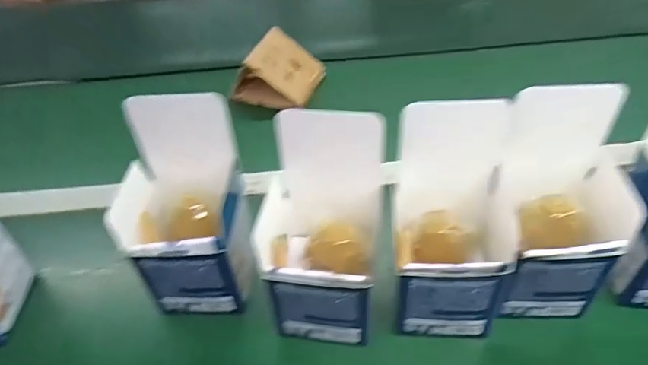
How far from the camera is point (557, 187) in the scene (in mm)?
384

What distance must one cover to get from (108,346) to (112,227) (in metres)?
0.269

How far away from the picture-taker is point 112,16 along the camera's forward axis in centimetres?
111.9

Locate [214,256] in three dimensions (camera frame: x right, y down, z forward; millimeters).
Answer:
(-89, 60, 368)

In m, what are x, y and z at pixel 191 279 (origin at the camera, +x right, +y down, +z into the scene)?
(-0.111, 0.081, 0.379)

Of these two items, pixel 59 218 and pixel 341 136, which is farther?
pixel 59 218

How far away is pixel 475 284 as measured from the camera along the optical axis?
337 millimetres

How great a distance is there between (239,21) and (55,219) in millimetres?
1058

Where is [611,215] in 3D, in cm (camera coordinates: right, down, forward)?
(22.9, 2.6, 36.1)

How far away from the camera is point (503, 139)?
1.151 ft

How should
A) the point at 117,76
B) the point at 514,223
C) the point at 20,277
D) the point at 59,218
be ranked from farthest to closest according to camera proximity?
1. the point at 117,76
2. the point at 59,218
3. the point at 20,277
4. the point at 514,223

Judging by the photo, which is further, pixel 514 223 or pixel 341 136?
pixel 514 223

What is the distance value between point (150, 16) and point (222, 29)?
0.227 metres

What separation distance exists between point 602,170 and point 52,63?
1.087 metres

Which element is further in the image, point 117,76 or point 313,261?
point 117,76

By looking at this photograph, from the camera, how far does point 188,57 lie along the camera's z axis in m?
1.313

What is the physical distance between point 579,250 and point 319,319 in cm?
20.7

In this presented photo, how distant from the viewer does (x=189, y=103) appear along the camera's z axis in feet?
1.180

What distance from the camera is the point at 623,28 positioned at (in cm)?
97.6

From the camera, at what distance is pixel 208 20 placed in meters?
1.334

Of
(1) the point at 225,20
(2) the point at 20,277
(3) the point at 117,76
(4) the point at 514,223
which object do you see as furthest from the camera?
(1) the point at 225,20

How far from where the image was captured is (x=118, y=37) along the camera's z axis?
114.4cm

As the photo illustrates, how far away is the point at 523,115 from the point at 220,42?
3.914ft
